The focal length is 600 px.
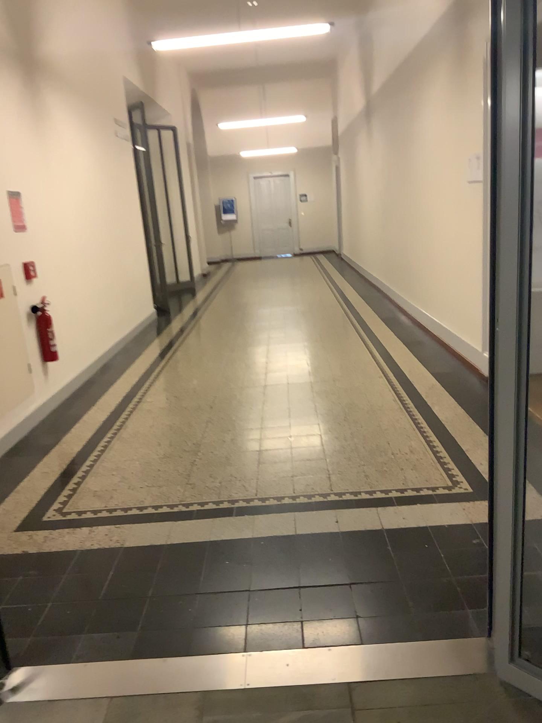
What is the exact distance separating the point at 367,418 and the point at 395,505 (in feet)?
4.23

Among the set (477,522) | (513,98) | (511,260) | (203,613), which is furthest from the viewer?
(477,522)

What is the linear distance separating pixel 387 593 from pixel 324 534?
1.71 feet

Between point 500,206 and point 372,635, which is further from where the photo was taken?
point 372,635

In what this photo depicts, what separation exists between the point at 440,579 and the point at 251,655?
0.82m

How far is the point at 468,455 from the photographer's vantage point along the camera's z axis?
3479 mm

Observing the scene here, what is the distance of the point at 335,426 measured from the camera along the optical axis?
13.4ft

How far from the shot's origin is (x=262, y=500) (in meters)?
3.13

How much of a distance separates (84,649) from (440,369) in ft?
11.9

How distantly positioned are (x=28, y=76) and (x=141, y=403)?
2752 mm

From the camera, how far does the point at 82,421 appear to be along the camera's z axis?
15.2 ft

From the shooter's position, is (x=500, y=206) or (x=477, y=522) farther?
(x=477, y=522)

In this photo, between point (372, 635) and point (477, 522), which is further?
point (477, 522)

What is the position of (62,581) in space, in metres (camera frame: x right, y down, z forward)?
(-0.88, 0.97, 2.56)

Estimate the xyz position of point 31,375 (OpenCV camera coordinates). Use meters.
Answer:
(-1.83, 0.17, 4.61)

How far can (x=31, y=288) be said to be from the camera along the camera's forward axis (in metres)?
4.68

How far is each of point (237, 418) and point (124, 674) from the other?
2451mm

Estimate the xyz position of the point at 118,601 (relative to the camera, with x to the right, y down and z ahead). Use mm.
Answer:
(-603, 989, 2395)

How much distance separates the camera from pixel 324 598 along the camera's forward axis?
231 centimetres

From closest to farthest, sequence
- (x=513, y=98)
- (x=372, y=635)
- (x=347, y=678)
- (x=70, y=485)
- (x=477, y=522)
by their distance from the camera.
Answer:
(x=513, y=98) < (x=347, y=678) < (x=372, y=635) < (x=477, y=522) < (x=70, y=485)

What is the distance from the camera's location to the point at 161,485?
11.1 ft

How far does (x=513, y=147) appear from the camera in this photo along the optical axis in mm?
1474

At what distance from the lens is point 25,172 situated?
185 inches
